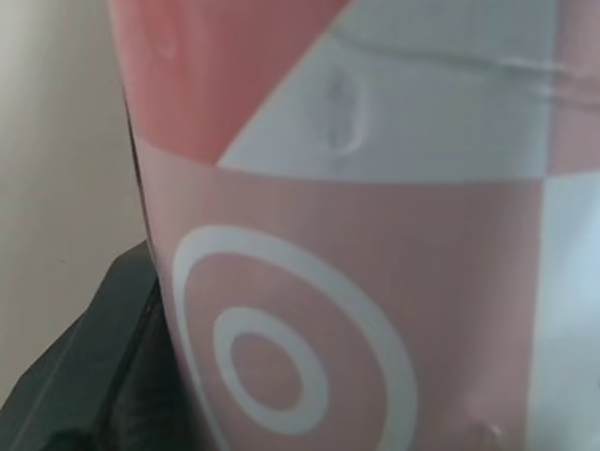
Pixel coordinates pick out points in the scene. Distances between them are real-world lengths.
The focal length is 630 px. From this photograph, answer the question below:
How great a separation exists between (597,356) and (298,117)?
0.108 ft

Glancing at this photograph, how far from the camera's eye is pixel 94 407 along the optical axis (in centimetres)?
6.0

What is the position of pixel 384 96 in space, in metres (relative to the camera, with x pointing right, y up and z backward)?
(0.007, 0.010, -0.048)

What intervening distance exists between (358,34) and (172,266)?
28mm

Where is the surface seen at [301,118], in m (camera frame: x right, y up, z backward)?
(0.000, 0.009, -0.051)

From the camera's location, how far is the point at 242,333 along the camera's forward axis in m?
0.058

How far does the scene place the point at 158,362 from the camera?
6.7 cm

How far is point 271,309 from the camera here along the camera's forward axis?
5.6cm

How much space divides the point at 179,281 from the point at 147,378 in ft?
0.039

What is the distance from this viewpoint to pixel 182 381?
0.068m

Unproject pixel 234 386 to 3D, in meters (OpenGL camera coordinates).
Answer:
(-0.006, -0.015, -0.060)

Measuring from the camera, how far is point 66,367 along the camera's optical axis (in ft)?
0.211

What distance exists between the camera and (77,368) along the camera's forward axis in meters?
0.064

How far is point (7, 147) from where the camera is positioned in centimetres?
14.5

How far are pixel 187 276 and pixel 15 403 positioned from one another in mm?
21

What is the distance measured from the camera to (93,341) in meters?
0.066
